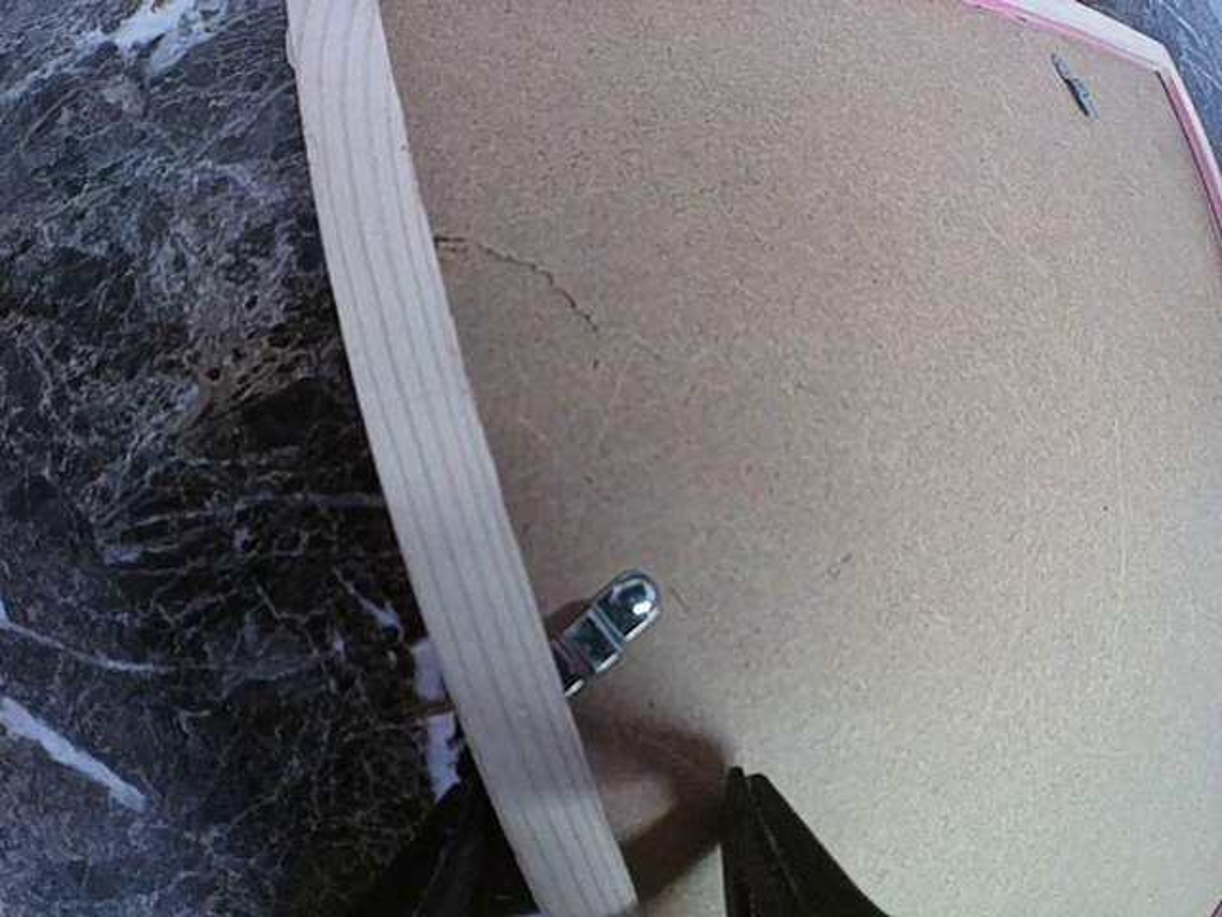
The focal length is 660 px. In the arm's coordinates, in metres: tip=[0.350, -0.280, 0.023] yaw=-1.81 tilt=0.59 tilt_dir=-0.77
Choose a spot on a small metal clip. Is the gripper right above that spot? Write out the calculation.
Small metal clip: pixel (587, 648)
Spot straight below the gripper: (607, 805)
Gap right in the image ≈ -0.002 m
Gap up in the image ≈ 0.025 m
Image right, in the arm's axes = (cos(yaw), sin(yaw)) = (cos(-1.81), sin(-1.81)) = (-0.237, -0.972)
Image up, in the arm's axes = (-sin(yaw), cos(yaw)) = (0.972, -0.237)
Move = gap right × image right + gap up × image up = -0.002 × (-0.237, -0.972) + 0.025 × (0.972, -0.237) = (0.025, -0.004) m
Target = tip + move = (0.350, -0.280) + (0.025, -0.004) = (0.375, -0.284) m
Length of the move = √(0.025² + (-0.004)²) = 0.025 m
Lined up (within 0.02 m)? 0.025 ≥ 0.02, so no
